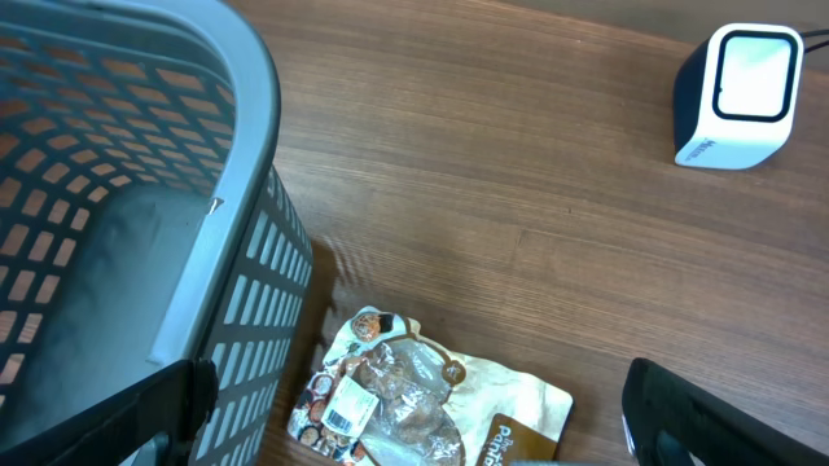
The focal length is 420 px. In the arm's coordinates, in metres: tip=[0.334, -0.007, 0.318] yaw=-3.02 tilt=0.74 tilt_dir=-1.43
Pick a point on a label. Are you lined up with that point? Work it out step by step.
Label: at (352, 403)
Where the gripper would land if lowered straight down: (419, 361)
Gap right in the image: about -0.060 m
Gap up in the image: about -0.037 m
Image right, in the arm's axes = (cos(yaw), sin(yaw)) = (cos(-3.02), sin(-3.02)) = (-0.993, -0.121)
Image up, in the arm's axes = (-sin(yaw), cos(yaw)) = (0.121, -0.993)
Move = gap right * image right + gap up * image up = -0.060 * (-0.993, -0.121) + (-0.037) * (0.121, -0.993) = (0.055, 0.044) m
New position = tip + move = (0.334, -0.007) + (0.055, 0.044) = (0.389, 0.037) m
Length of the move = sqrt(0.055^2 + 0.044^2) = 0.070 m
Lined up (within 0.02 m)? 0.070 >= 0.02, so no
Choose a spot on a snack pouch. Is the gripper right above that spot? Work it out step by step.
Snack pouch: at (409, 403)
Where the gripper would land if lowered straight down: (419, 361)
Gap right in the image: about -0.007 m
Gap up in the image: about -0.036 m
Image right, in the arm's axes = (cos(yaw), sin(yaw)) = (cos(-3.02), sin(-3.02)) = (-0.993, -0.121)
Image up, in the arm's axes = (-sin(yaw), cos(yaw)) = (0.121, -0.993)
Move = gap right * image right + gap up * image up = -0.007 * (-0.993, -0.121) + (-0.036) * (0.121, -0.993) = (0.003, 0.037) m
New position = tip + move = (0.334, -0.007) + (0.003, 0.037) = (0.337, 0.030) m
Length of the move = sqrt(0.003^2 + 0.037^2) = 0.037 m
Lined up (within 0.02 m)? 0.037 >= 0.02, so no
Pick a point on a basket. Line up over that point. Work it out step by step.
Basket: at (157, 245)
Where the gripper would land if lowered straight down: (419, 361)
Gap right in the image: about -0.267 m
Gap up in the image: about 0.111 m
Image right, in the arm's axes = (cos(yaw), sin(yaw)) = (cos(-3.02), sin(-3.02)) = (-0.993, -0.121)
Image up, in the arm's axes = (-sin(yaw), cos(yaw)) = (0.121, -0.993)
Move = gap right * image right + gap up * image up = -0.267 * (-0.993, -0.121) + 0.111 * (0.121, -0.993) = (0.279, -0.078) m
New position = tip + move = (0.334, -0.007) + (0.279, -0.078) = (0.613, -0.085) m
Length of the move = sqrt(0.279^2 + (-0.078)^2) = 0.290 m
Lined up before the move (within 0.02 m)? 0.290 >= 0.02, so no
